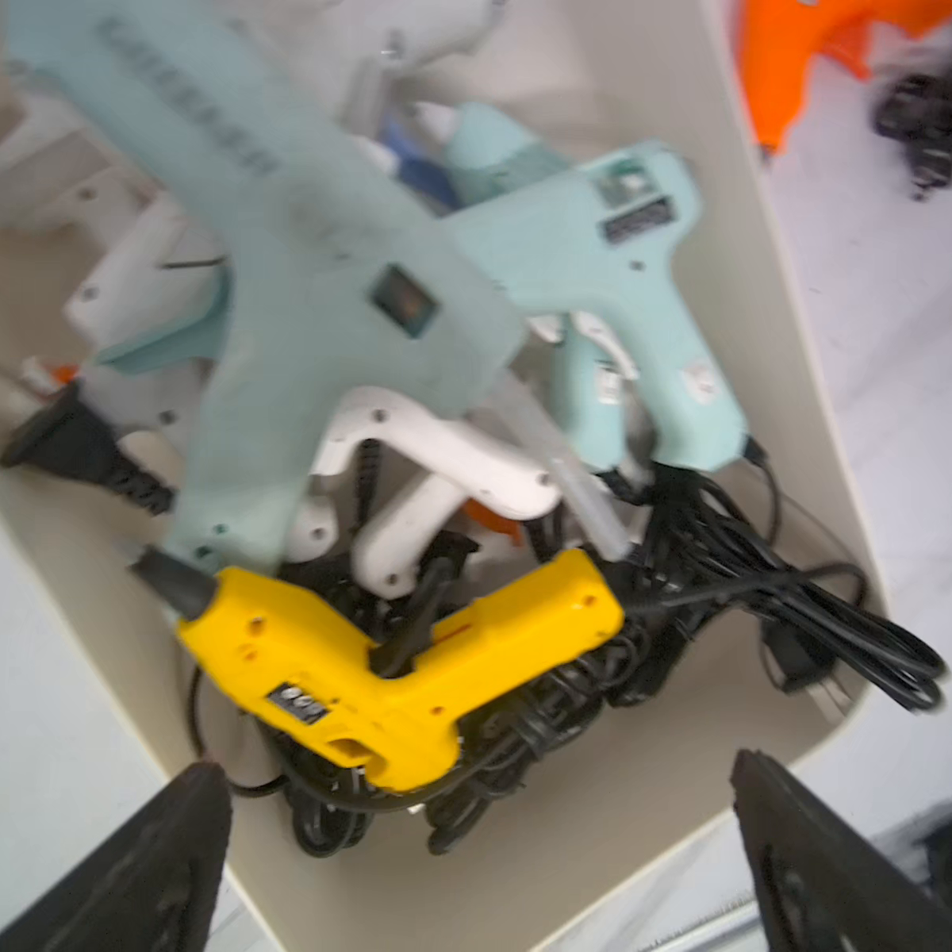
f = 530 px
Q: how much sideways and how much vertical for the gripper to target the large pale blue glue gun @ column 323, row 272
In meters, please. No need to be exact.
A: left: 0.04 meters; up: 0.07 meters
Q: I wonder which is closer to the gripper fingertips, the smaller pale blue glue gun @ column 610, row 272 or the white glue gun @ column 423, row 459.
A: the white glue gun
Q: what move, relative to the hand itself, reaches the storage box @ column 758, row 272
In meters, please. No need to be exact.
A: right: 0.10 meters; up: 0.06 meters; forward: 0.13 meters
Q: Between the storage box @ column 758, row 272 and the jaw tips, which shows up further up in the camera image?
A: the storage box @ column 758, row 272
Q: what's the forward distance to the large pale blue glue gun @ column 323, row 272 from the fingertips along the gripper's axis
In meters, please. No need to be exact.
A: approx. 0.08 meters
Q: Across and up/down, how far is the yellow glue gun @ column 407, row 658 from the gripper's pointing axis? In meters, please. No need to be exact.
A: left: 0.02 meters; down: 0.04 meters
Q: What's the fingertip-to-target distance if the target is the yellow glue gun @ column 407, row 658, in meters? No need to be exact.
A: approx. 0.08 meters
